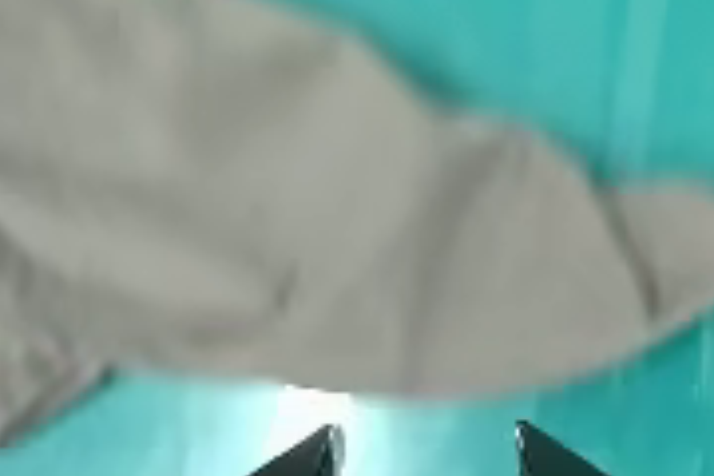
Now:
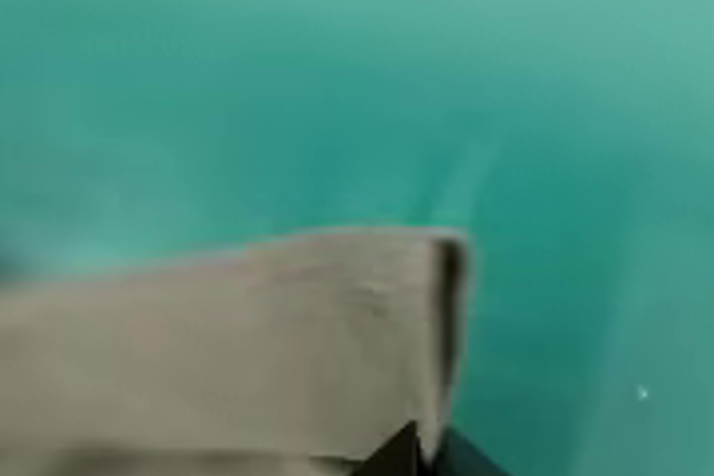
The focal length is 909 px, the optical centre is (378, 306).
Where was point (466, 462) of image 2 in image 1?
on the gripper
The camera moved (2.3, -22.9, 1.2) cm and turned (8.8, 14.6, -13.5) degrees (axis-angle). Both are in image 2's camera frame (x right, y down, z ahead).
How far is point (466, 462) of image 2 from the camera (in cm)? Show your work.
Match in image 1: it moves with the camera, so can't triangulate
Depth ≈ 14.7 cm
